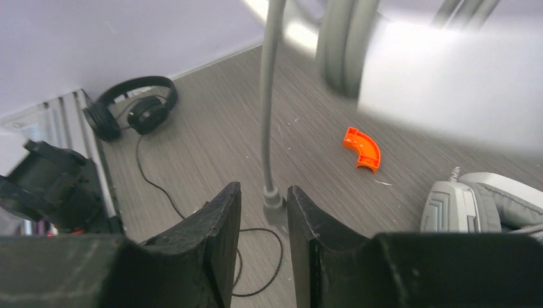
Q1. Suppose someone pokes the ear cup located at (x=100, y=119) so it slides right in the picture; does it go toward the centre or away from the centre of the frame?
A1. toward the centre

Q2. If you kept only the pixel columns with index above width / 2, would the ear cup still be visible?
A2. no

